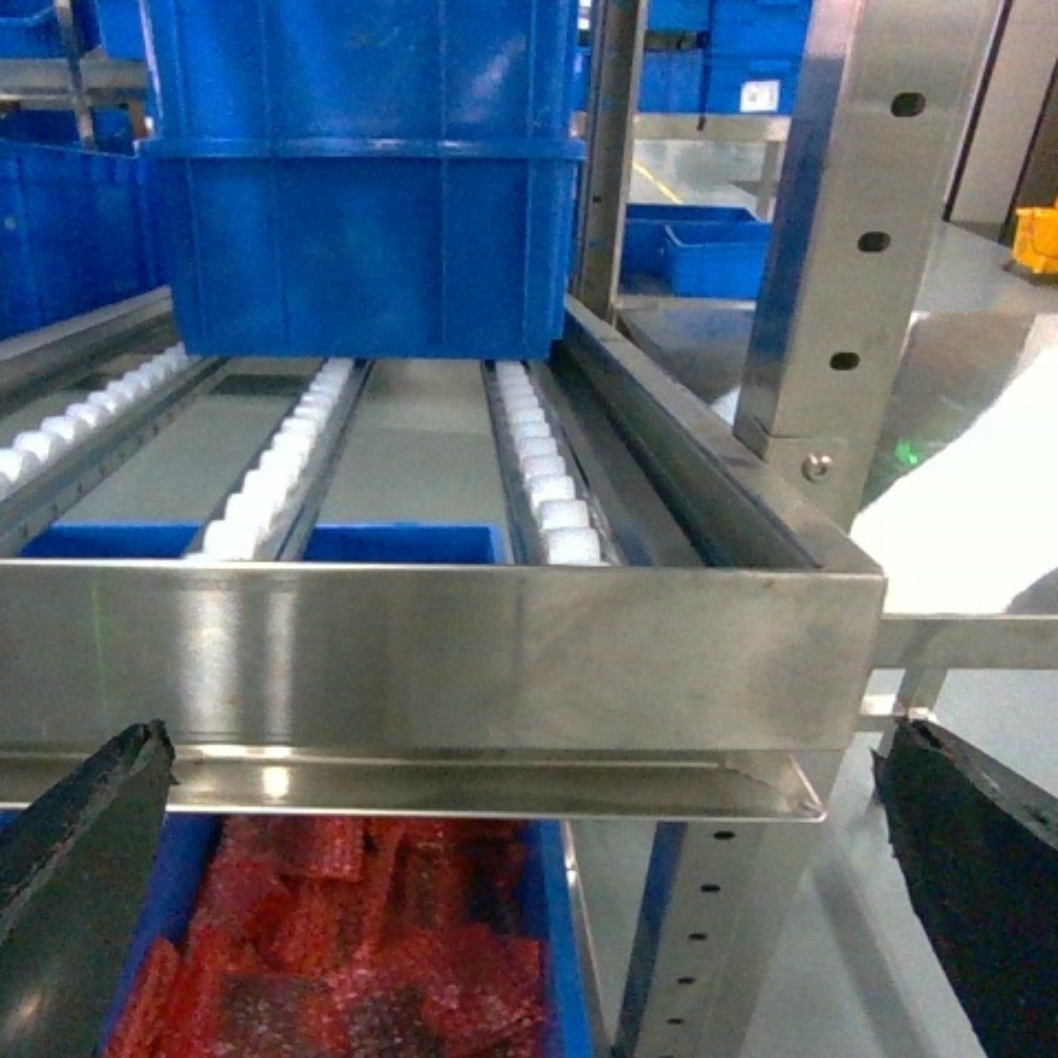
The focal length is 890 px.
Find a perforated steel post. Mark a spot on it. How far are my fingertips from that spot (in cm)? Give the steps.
Where the fingertips would meet: pixel (518, 750), depth ~ 10.1 cm
Perforated steel post: pixel (856, 221), depth ~ 34.3 cm
Forward = object depth - fingertip depth = 34.3 - 10.1 = 24.2 cm
Right of the fingertips ~ 15.3 cm
Down from the fingertips ~ -15.1 cm
Straight-line distance = sqrt(forward**2 + right**2 + down**2) = sqrt(24.2**2 + 15.3**2 + (-15.1)**2) = 32.4 cm
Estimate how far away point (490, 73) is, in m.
0.65
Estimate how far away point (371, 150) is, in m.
0.67
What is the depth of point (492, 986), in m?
0.66
